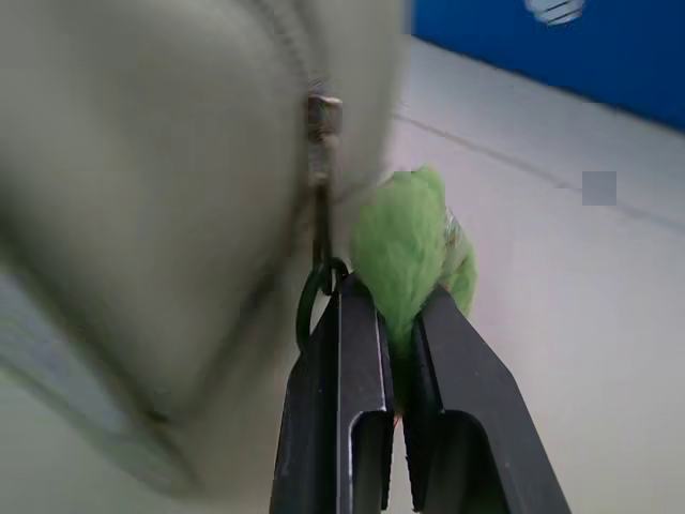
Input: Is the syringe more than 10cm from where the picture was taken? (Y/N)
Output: This photo doesn't show any syringe.
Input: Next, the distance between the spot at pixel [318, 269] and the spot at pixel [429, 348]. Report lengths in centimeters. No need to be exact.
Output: 3cm
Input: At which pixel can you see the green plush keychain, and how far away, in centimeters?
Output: [412, 252], 7cm
